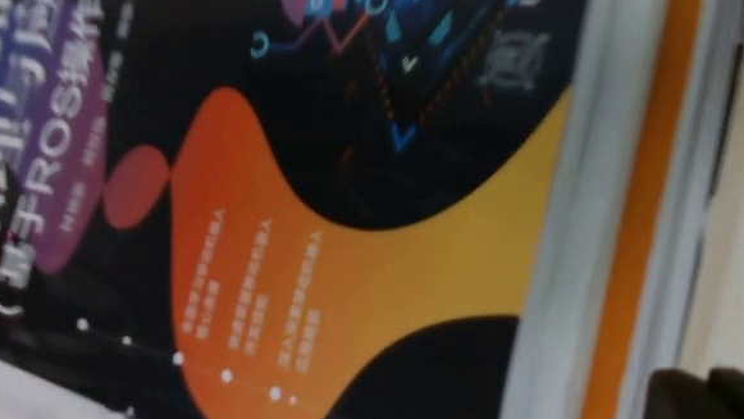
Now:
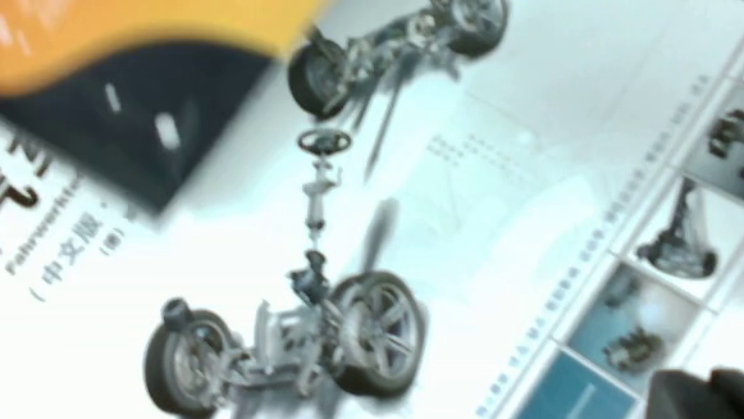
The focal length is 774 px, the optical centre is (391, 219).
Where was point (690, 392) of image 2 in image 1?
on the gripper
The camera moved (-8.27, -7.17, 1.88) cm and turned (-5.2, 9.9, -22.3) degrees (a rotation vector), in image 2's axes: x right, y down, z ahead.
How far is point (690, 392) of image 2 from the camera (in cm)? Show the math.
In image 1: it moves with the camera, so can't triangulate
Estimated depth ≈ 10.5 cm
